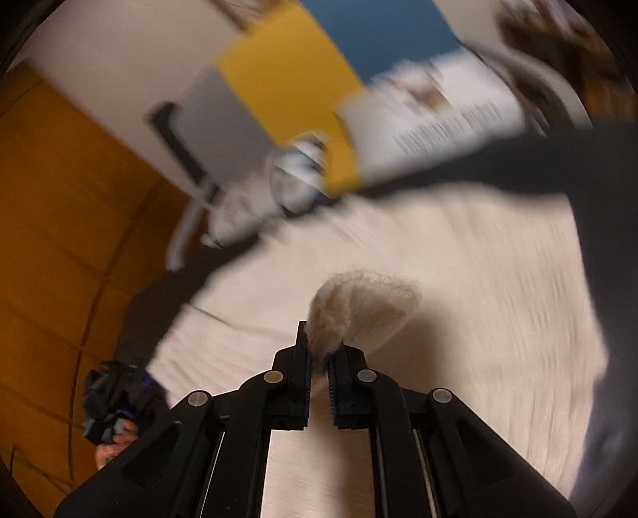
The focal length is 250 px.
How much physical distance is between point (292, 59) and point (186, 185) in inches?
45.76

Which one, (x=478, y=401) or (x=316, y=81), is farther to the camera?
(x=316, y=81)

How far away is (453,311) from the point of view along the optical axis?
0.493ft

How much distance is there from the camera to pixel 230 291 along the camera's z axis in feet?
1.092

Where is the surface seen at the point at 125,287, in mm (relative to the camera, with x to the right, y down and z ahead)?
(-990, 99, 1016)

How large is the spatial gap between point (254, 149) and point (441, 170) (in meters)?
0.808

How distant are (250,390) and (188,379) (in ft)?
0.957

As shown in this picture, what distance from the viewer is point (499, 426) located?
0.313 feet

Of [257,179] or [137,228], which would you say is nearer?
[257,179]

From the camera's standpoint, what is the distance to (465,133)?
1.372 feet

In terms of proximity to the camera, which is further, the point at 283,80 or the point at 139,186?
the point at 139,186

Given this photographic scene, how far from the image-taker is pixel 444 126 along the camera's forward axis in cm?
43.8

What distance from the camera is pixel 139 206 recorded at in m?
1.166

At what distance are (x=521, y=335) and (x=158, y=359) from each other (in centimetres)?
47.9

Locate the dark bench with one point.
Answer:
(558, 159)

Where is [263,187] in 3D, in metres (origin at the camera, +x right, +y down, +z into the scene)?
(-0.156, -0.246, 0.710)

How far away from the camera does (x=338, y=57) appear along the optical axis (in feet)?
1.790

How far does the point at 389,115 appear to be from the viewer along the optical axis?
1.676 feet
